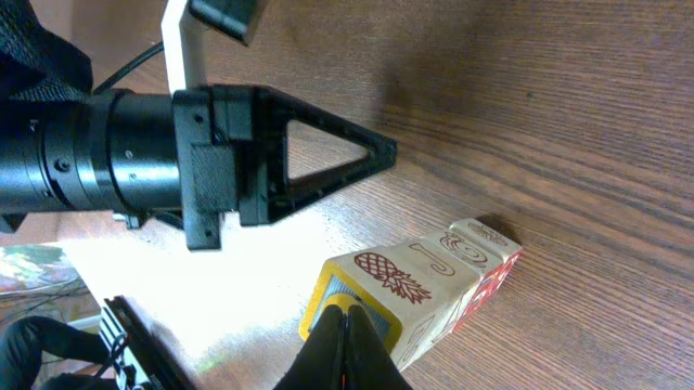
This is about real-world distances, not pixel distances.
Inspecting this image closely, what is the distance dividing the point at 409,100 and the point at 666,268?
152 mm

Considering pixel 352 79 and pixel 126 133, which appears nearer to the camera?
pixel 126 133

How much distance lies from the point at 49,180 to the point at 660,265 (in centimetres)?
26.5

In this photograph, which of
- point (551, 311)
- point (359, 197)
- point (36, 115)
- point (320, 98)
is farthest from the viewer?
point (320, 98)

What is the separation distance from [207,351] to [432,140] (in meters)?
0.32

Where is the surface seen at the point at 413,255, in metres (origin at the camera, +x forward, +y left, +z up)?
(0.133, -0.026, -0.023)

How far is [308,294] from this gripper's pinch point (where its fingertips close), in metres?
0.19

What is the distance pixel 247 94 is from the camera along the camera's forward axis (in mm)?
138

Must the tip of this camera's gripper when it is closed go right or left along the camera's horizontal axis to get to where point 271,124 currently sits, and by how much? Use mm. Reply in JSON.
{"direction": "left", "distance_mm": 33}

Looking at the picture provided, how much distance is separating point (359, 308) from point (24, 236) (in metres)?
0.91

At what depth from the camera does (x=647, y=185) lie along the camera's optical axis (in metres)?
0.15

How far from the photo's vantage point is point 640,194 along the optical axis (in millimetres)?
153

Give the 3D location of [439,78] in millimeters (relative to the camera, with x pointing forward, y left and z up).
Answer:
(211, -58, 69)

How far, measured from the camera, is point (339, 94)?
0.26 meters

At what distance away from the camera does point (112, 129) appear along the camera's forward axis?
0.15 meters

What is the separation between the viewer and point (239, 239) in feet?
1.10

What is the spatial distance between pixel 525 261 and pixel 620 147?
0.07m

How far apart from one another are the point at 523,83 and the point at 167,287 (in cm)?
43.0

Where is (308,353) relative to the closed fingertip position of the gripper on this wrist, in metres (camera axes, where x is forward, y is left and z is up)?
(-0.029, 0.006, 0.005)

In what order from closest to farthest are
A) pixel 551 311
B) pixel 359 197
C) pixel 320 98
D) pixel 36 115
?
pixel 36 115 < pixel 551 311 < pixel 359 197 < pixel 320 98

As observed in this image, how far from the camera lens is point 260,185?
6.61 inches

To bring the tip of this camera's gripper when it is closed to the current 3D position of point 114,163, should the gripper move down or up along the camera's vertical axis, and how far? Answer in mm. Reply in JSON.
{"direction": "up", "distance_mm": 48}

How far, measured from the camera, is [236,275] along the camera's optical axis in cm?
33.9

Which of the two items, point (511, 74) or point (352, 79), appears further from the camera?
point (352, 79)

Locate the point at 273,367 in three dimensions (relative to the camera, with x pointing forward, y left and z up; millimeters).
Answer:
(306, 61, -152)

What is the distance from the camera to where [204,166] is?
0.450 feet

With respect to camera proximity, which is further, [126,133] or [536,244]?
[536,244]
